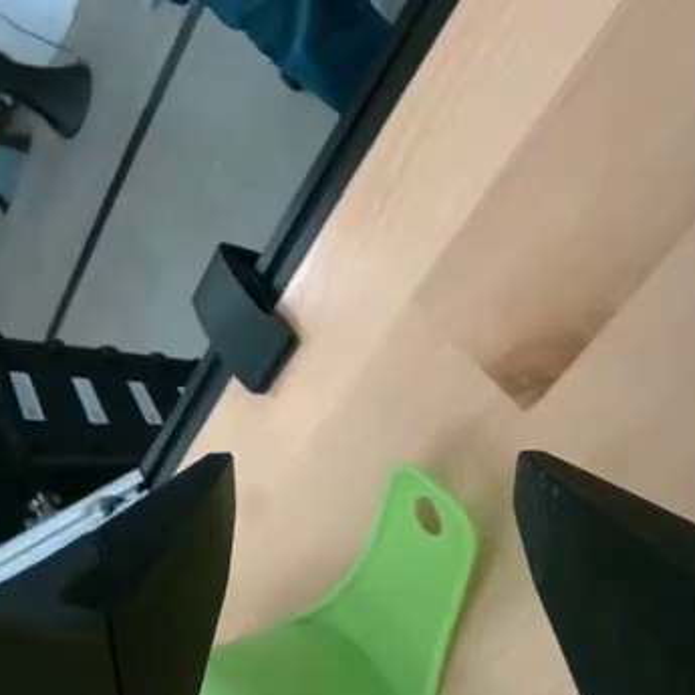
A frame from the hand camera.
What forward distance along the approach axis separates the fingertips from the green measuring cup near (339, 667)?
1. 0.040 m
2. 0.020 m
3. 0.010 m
1
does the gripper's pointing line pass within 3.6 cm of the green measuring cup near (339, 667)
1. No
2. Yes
1
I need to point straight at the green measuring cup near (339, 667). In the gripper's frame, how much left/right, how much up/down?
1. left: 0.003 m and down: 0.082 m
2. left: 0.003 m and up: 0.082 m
1
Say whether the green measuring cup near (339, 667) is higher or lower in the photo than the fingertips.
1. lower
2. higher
1
